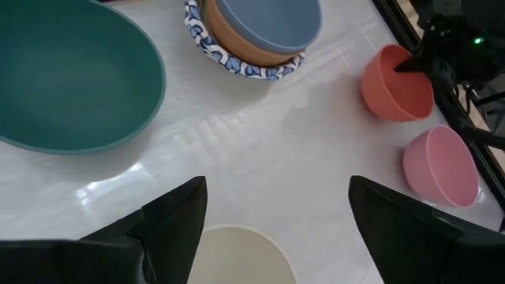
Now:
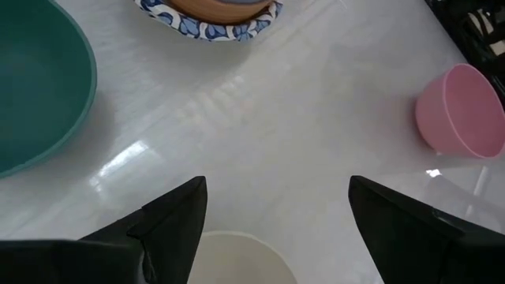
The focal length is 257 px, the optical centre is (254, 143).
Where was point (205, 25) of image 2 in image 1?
[245, 65]
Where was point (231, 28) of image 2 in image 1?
[264, 69]
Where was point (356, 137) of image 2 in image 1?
[351, 174]
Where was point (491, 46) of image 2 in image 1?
[469, 115]
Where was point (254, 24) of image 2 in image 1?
[282, 69]
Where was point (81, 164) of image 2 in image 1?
[128, 159]
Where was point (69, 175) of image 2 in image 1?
[116, 166]
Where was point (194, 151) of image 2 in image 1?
[218, 164]
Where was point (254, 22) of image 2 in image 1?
[282, 68]
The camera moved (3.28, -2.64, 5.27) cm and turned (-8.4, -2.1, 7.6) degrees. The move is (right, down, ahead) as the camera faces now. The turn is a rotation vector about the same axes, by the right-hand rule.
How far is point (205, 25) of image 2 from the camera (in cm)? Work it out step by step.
In image 1: (245, 65)
Lens distortion: small
Without the rotation = (245, 65) rotated by (8.4, 2.1, -7.6) degrees = (241, 23)
Parallax in x = 241 - 205 = 36 px
Pixels from centre = 241 - 254 = -13 px
Depth = (focal length * move right - pixels from centre * move ahead) / parallax = (257 * 3.28 - (-13) * 5.27) / 36 = (842.96 - (-68.51)) / 36 = 911.47 / 36 = 25.3 cm
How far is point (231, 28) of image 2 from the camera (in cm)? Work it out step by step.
In image 1: (264, 69)
Lens distortion: small
Without the rotation = (264, 69) rotated by (8.4, 2.1, -7.6) degrees = (261, 25)
Parallax in x = 261 - 231 = 30 px
Pixels from centre = 261 - 254 = 7 px
Depth = (focal length * move right - pixels from centre * move ahead) / parallax = (257 * 3.28 - 7 * 5.27) / 30 = (842.96 - 36.89) / 30 = 806.07 / 30 = 26.9 cm
